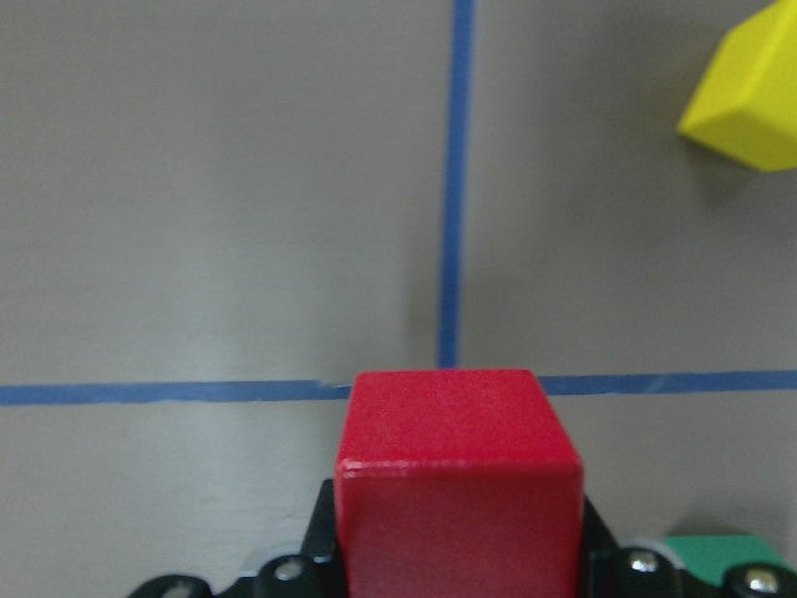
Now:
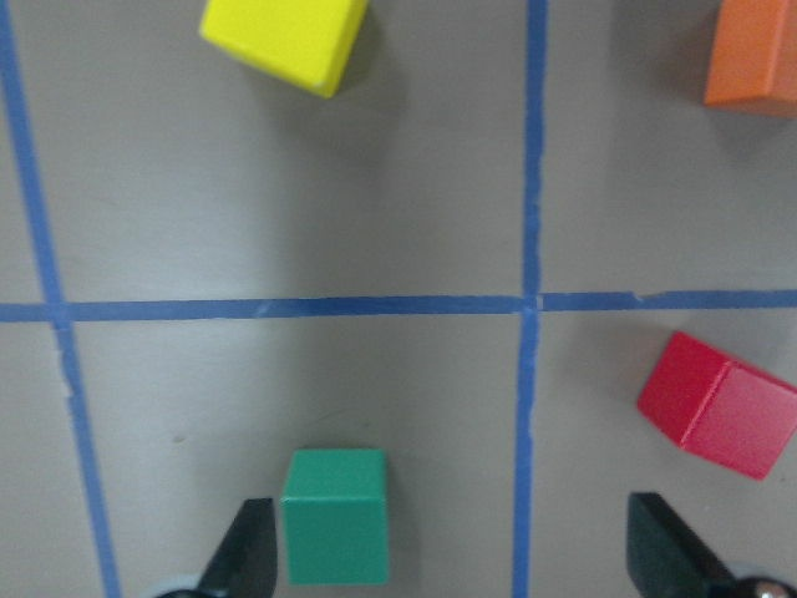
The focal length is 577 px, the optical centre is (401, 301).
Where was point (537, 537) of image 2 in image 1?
out of view
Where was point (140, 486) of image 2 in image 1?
out of view
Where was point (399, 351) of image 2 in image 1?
hidden
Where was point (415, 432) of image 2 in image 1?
hidden
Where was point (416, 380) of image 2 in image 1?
hidden
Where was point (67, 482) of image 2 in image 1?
out of view
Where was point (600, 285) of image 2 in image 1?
[729, 359]
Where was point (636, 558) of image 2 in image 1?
on the gripper
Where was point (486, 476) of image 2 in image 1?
hidden
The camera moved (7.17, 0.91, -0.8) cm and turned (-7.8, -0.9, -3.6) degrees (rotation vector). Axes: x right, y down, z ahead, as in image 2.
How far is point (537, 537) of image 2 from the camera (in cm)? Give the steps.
Match in image 1: out of view, so can't triangulate
Estimated depth ≈ 36.1 cm
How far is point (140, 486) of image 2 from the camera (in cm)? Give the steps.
Match in image 1: out of view, so can't triangulate
Estimated depth ≈ 34.6 cm
